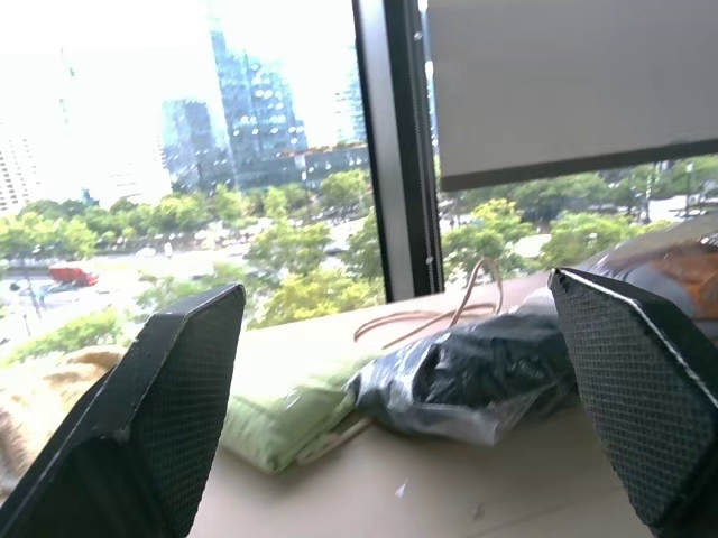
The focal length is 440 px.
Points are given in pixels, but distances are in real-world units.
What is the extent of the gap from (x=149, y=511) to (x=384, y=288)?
886 millimetres

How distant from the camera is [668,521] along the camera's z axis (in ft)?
0.217

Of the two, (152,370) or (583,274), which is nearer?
(152,370)

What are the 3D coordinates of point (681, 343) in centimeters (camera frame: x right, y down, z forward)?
(4.8, 1.1, 6.6)

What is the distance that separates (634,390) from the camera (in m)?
0.071

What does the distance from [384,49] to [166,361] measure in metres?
0.792

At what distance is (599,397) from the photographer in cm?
8.4

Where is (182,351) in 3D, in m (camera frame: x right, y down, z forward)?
(-0.028, 0.013, 0.070)

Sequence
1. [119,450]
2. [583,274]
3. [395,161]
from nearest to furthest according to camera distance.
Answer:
1. [119,450]
2. [583,274]
3. [395,161]

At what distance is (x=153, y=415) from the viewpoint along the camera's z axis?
6.1 centimetres

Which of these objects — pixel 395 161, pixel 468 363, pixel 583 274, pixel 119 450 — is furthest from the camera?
pixel 395 161

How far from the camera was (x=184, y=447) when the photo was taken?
69 millimetres

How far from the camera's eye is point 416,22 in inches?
27.58

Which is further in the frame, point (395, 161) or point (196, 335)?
point (395, 161)

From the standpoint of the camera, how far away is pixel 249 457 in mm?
310

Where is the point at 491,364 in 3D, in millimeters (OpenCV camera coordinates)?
(82, 59, 273)

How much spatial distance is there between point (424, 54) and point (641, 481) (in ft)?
2.476

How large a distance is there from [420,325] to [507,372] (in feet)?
0.679

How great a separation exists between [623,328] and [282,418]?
270 millimetres

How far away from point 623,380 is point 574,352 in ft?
0.078

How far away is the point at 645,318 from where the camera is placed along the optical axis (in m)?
0.070

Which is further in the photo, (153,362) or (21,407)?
(21,407)

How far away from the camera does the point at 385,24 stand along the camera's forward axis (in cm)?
72.8
